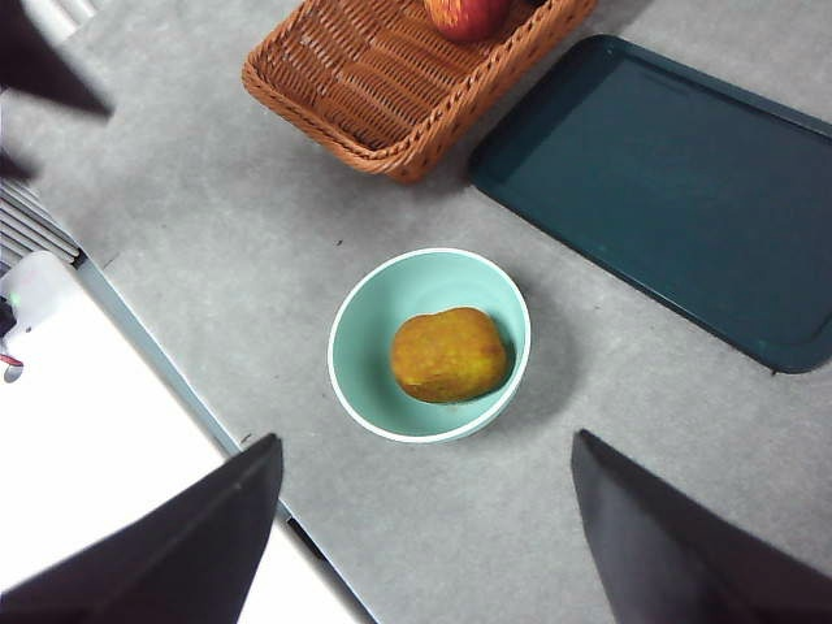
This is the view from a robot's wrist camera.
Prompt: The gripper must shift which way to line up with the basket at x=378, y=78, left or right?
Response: left

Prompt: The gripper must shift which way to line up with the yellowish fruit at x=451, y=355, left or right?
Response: right

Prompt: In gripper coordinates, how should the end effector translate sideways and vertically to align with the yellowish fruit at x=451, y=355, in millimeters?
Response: 14 millimeters right / 76 millimeters down

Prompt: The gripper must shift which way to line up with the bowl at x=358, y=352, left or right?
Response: left

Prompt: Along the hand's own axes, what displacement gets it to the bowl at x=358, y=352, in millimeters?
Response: 43 millimeters left / 87 millimeters down / 230 millimeters forward

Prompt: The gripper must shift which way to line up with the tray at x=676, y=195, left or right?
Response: right

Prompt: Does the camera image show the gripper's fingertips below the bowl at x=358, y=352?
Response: yes

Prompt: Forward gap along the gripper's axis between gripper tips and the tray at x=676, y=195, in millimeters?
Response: 285 millimeters

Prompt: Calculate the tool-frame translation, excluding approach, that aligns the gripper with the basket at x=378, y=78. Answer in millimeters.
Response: 40 millimeters left / 75 millimeters up

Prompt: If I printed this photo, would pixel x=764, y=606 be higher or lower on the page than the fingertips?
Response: lower

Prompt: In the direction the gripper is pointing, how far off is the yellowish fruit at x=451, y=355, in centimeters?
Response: 20.4 centimeters

